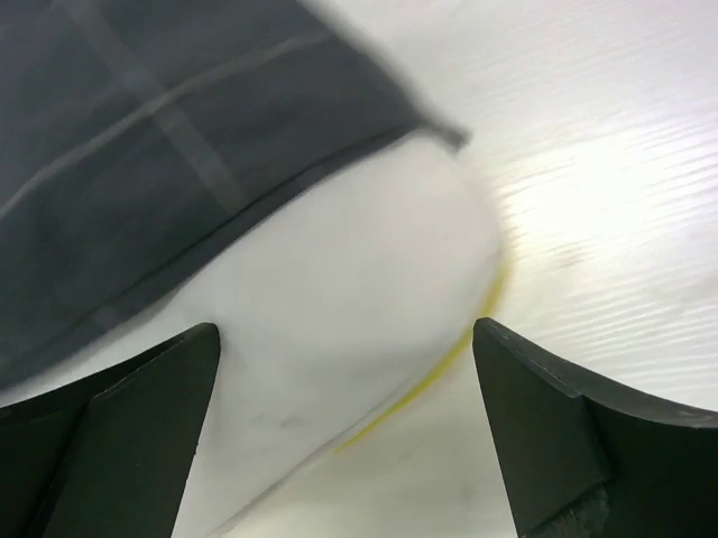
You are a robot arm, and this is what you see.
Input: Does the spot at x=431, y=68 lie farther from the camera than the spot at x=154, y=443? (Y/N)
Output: Y
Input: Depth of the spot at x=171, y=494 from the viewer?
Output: 4.4 inches
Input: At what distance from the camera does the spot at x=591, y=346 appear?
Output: 7.7 inches
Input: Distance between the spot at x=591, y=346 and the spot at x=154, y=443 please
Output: 7.0 inches
